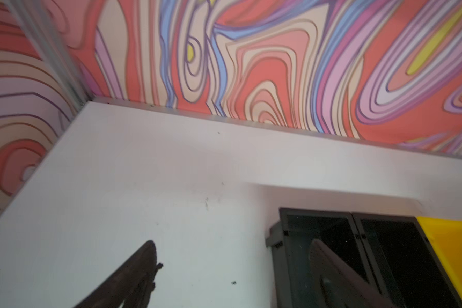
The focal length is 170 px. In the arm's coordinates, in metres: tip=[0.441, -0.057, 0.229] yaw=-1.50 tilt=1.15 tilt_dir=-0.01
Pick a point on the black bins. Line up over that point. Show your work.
Black bins: at (316, 215)
Where the gripper would land: (203, 284)
Gap right in the image: about 0.163 m
Gap up in the image: about 0.080 m
Image right, in the arm's axes = (cos(yaw), sin(yaw)) = (cos(-1.50), sin(-1.50)) = (0.071, -0.997)
Image up, in the arm's axes = (-sin(yaw), cos(yaw)) = (0.997, 0.071)
Move = gap right * image right + gap up * image up = 0.163 * (0.071, -0.997) + 0.080 * (0.997, 0.071) = (0.091, -0.157) m
New position = tip + move = (0.441, -0.057) + (0.091, -0.157) = (0.532, -0.214) m
Distance to move = sqrt(0.091^2 + (-0.157)^2) = 0.181 m
Lined up to begin with (within 0.02 m)? 0.181 >= 0.02, so no
